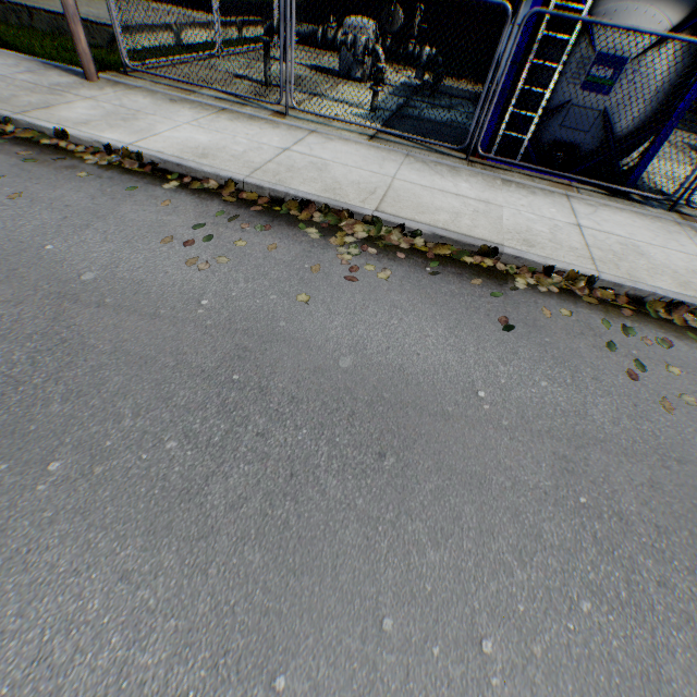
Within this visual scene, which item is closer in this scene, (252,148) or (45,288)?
(45,288)

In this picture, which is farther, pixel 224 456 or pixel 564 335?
pixel 564 335

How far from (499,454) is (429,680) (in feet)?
4.70

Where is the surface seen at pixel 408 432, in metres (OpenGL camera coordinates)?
(0.46, -0.64, -2.63)

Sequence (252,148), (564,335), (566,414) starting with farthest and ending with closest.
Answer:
(252,148), (564,335), (566,414)

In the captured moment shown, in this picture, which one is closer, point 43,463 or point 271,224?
point 43,463

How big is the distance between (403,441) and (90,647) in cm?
199

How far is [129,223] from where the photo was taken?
159 inches

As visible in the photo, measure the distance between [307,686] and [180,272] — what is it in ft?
11.2

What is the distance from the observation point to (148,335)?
9.61 ft

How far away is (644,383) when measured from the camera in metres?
3.38

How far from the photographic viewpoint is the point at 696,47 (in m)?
5.34

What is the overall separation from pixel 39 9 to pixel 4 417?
12.6m

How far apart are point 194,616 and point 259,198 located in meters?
4.63

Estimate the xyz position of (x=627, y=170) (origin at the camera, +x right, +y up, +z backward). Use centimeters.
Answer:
(494, 315, -616)

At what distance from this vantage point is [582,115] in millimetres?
6113

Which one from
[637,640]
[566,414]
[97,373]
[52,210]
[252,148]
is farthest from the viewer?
[252,148]

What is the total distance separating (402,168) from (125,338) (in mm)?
5145

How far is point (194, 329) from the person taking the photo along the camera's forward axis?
305 centimetres

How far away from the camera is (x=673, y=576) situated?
2.18 metres

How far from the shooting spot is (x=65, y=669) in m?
1.55

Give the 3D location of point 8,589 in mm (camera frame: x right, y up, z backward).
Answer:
(-1669, -1183, -1709)

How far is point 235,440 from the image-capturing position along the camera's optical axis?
2.40m
